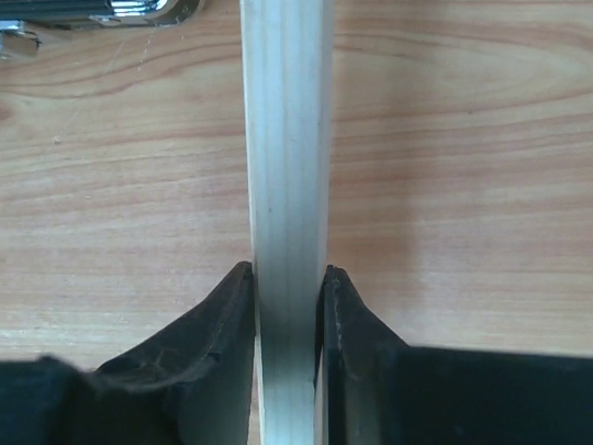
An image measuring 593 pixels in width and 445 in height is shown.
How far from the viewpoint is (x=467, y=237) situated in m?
0.16

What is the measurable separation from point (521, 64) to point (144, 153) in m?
0.13

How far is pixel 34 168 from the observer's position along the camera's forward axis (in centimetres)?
18.1

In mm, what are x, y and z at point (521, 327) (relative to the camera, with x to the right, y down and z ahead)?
(81, 38, 168)

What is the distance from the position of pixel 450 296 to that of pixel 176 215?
0.10m

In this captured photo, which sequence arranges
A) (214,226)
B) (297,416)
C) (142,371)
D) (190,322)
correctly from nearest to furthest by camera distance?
(142,371)
(190,322)
(297,416)
(214,226)

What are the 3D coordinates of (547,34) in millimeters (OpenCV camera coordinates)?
(78, -58, 143)

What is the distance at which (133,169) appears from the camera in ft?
0.57

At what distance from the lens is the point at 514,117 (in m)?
0.15

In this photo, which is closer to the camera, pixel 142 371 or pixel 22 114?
pixel 142 371

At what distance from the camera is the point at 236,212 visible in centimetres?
17.3

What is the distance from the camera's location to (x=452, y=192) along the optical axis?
0.16 metres

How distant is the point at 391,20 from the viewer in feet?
0.49

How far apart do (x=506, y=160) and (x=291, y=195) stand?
87 mm

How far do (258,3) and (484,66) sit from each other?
89 millimetres

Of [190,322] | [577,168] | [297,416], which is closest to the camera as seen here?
[190,322]

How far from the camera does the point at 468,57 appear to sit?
14.8 centimetres

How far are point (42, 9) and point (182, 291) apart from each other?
10.5 cm

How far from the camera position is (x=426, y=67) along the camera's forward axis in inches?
5.95

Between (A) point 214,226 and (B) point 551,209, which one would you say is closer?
(B) point 551,209

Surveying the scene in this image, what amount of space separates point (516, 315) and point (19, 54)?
7.23 inches

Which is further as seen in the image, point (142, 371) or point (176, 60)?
point (176, 60)

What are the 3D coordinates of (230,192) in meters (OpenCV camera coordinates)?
(-0.024, -0.011, 0.172)
